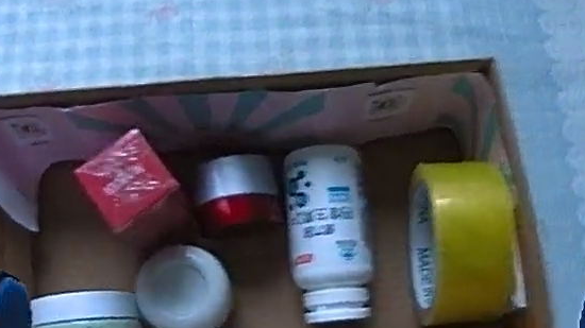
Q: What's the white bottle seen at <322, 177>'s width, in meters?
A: 0.046 meters, roughly.
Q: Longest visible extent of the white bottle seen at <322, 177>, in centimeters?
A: Roughly 10.7 centimeters.
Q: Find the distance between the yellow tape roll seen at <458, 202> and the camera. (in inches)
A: Roughly 13.2 inches.
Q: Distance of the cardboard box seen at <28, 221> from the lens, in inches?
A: The camera is 15.5 inches from the cardboard box seen at <28, 221>.
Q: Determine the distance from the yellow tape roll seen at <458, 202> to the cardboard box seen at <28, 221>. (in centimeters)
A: Around 26.9 centimeters, point to point.
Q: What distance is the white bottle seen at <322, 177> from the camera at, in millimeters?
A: Depth: 391 millimeters.
